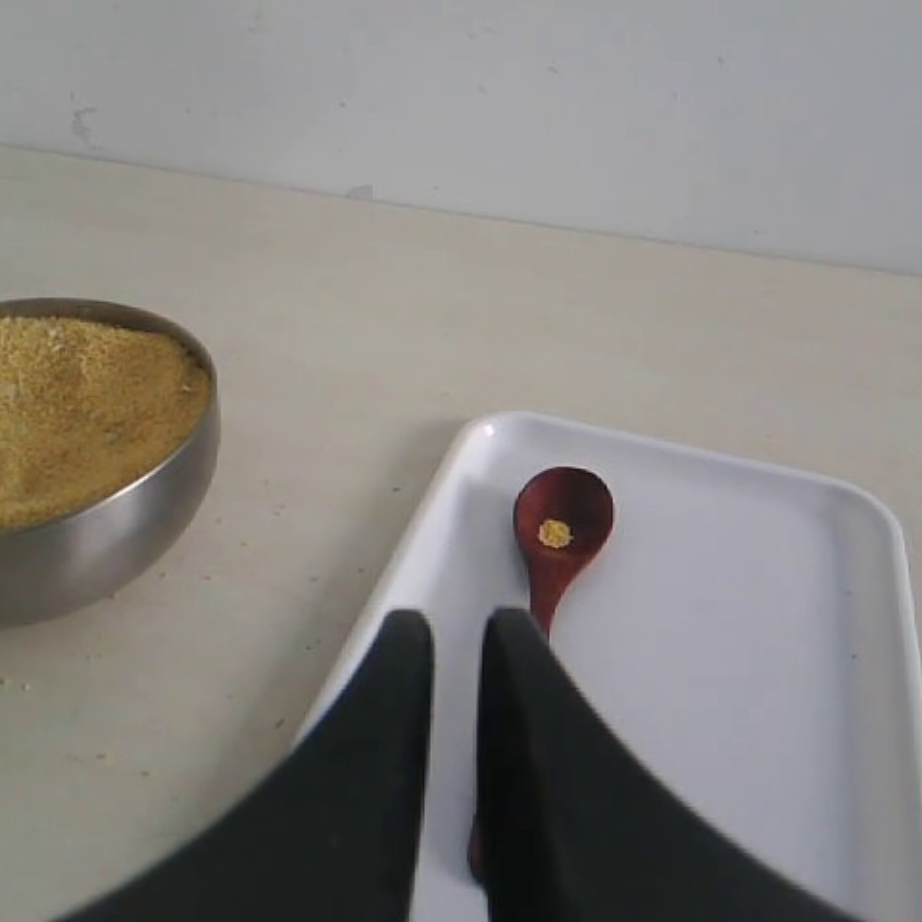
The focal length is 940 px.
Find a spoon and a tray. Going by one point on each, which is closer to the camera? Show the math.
Spoon: pixel (563, 508), depth ≈ 40.4 cm
Tray: pixel (734, 632), depth ≈ 36.6 cm
Depths: 36.6 < 40.4
Closer to the camera: tray
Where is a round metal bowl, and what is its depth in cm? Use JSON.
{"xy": [43, 571], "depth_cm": 29.2}
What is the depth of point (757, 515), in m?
0.423
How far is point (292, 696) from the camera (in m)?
0.328
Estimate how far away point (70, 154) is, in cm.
71.5
